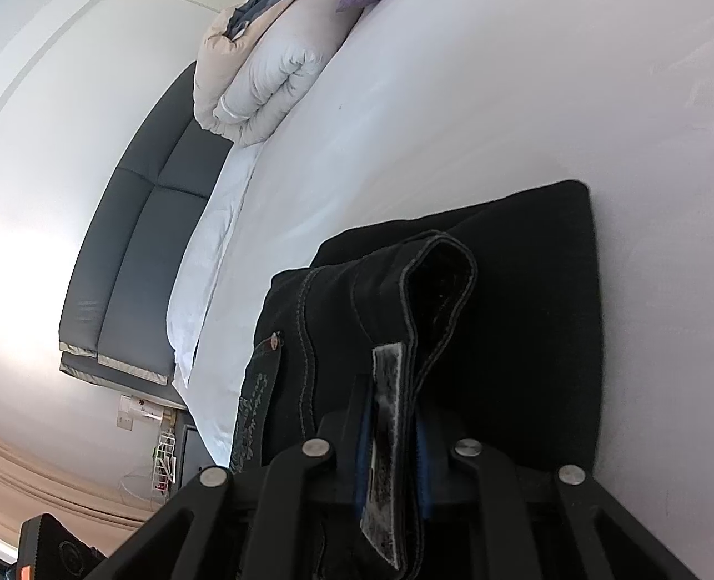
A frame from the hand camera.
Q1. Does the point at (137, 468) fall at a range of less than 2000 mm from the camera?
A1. Yes

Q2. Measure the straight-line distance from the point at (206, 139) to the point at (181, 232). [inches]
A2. They're about 23.1 in apart.

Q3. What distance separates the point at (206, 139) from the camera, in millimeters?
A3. Close to 1713 mm.

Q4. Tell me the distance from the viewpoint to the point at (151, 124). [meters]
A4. 1.561 m or so.

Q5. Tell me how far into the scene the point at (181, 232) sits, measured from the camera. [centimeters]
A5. 158.2 cm from the camera.

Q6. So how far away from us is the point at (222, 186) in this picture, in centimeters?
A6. Depth: 140.9 cm.

